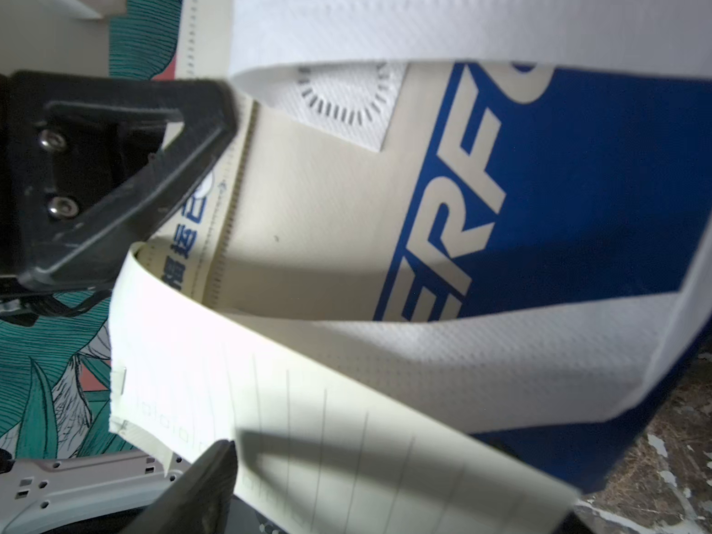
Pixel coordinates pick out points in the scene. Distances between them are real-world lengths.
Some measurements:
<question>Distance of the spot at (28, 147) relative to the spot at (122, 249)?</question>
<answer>4.2 cm</answer>
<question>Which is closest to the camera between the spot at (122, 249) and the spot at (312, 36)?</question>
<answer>The spot at (312, 36) is closest.</answer>
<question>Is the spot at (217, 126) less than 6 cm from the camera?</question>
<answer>No</answer>
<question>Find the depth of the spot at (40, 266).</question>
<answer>I'd say 9.9 cm.</answer>
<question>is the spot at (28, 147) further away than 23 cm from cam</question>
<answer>No</answer>
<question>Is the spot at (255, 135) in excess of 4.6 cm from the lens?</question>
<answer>Yes</answer>
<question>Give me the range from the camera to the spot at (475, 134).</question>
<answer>Somewhere near 8.0 cm.</answer>
